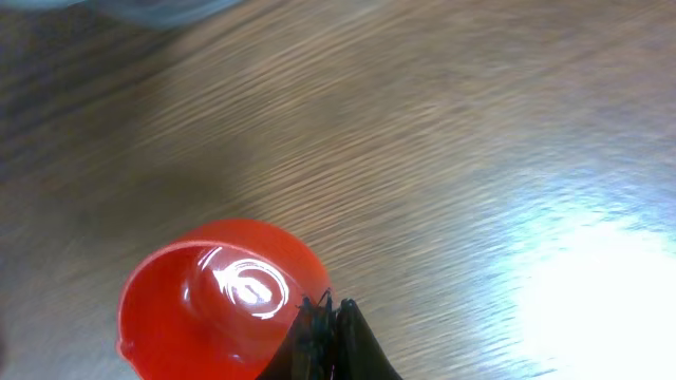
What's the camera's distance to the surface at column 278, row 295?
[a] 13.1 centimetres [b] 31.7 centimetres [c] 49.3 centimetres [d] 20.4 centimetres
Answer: a
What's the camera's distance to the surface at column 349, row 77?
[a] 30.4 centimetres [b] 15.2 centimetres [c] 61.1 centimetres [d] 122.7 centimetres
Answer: b
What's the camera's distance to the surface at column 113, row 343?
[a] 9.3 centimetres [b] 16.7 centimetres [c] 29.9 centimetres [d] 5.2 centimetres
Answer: b
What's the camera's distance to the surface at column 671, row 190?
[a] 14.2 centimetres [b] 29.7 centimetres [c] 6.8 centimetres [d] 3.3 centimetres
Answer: a
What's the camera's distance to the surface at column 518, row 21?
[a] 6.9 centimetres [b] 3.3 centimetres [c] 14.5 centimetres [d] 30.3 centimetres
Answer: c
